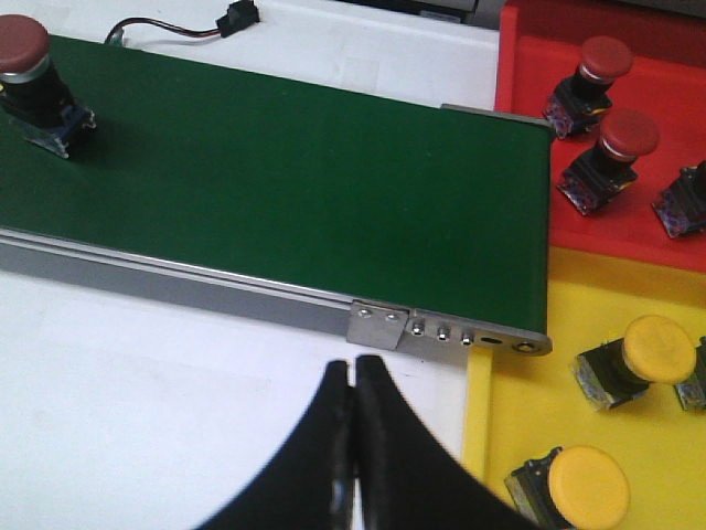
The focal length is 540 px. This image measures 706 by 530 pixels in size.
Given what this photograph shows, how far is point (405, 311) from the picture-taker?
0.30 m

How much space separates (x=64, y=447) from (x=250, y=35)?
0.36 metres

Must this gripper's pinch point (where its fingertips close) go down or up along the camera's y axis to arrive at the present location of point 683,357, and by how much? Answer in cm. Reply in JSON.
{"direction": "down", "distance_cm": 2.3}

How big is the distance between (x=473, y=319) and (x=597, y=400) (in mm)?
107

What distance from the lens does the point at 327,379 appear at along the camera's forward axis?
10.3cm

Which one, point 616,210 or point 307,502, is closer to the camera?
point 307,502

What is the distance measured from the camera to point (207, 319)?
0.37 meters

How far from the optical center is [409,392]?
13.85 inches

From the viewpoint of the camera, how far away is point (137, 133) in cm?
34.8

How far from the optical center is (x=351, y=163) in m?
0.35

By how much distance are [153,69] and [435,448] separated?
1.195 ft

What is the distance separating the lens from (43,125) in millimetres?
318

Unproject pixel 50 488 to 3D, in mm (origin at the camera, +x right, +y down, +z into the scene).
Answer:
(-177, 136, 315)

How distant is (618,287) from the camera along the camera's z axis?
38.3 centimetres

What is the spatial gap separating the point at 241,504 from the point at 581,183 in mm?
387

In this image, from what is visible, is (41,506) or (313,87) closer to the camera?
(41,506)

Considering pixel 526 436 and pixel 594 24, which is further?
pixel 594 24

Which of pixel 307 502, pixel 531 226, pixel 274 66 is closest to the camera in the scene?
pixel 307 502

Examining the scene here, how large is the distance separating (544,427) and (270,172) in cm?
23.5

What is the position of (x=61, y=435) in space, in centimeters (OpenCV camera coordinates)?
(-17.8, 11.0, 32.8)

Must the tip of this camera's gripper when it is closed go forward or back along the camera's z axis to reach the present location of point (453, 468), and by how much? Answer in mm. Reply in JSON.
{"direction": "back", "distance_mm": 44}

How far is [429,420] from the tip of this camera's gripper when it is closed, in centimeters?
24.3

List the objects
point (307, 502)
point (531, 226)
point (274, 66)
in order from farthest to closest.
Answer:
1. point (274, 66)
2. point (531, 226)
3. point (307, 502)

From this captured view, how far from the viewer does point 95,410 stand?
1.104 ft

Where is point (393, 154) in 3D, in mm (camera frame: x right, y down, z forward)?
(24, -65, 352)

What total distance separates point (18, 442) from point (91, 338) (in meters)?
0.07

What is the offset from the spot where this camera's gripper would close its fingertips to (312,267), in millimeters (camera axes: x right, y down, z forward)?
(-26, -24, 194)
